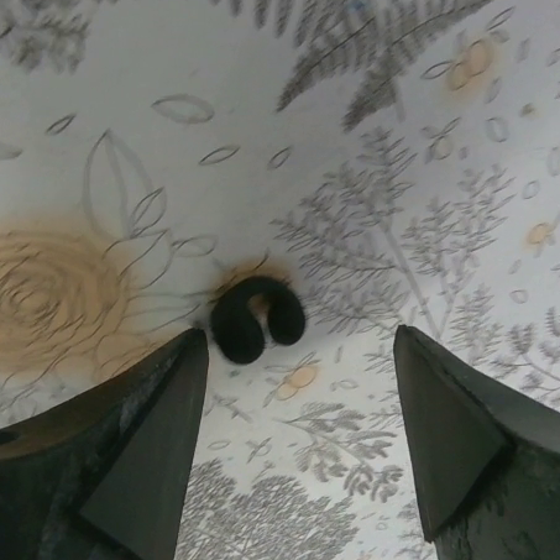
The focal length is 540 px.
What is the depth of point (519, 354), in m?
0.23
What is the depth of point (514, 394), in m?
0.09
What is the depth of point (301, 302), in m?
0.16
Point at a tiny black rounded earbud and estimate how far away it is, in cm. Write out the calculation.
Position in the image: (236, 330)
Opposite edges: (212, 336), (297, 299)
Size in pixels = √((297 - 212)² + (336 - 299)²) = 93 px
Actual size ≈ 2.6 cm
Distance = focal length · actual size / size in pixels = 540 · 2.6 / 93 = 15.1 cm
